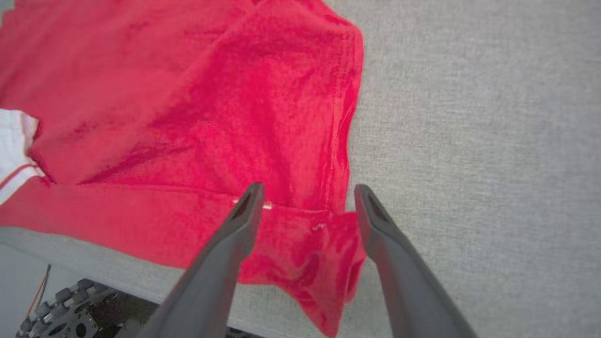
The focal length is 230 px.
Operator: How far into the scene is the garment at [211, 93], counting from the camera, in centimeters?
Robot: It's 16.5 cm away.
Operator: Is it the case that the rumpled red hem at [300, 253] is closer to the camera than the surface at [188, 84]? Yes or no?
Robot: Yes.
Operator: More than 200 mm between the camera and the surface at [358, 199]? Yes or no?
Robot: No.
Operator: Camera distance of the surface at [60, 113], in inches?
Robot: That's 7.8 in.
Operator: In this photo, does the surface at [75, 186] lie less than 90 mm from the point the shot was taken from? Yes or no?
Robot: No.
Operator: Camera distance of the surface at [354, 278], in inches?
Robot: 5.4 in, roughly.
